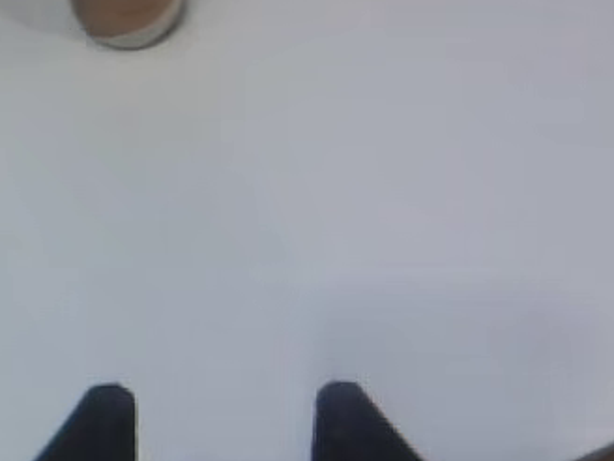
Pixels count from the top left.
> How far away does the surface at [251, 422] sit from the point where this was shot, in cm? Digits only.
34.5
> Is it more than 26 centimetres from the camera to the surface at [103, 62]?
Yep
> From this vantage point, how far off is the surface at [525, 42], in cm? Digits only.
46.0
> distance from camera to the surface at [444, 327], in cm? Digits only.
37.4
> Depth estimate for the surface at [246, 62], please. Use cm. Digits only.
44.0
